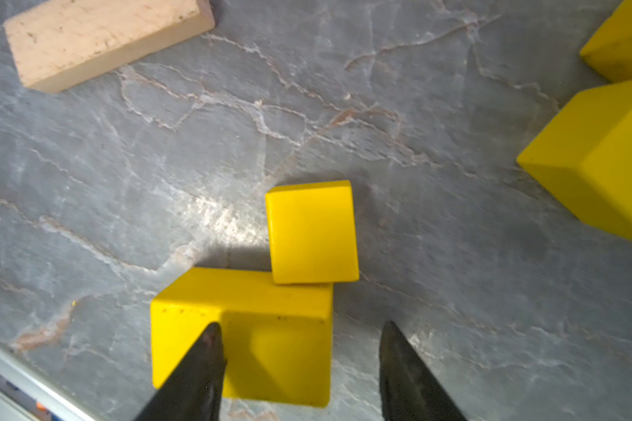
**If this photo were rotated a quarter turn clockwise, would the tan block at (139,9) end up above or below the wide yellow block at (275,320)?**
above

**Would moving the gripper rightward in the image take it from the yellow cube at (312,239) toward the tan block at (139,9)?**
no

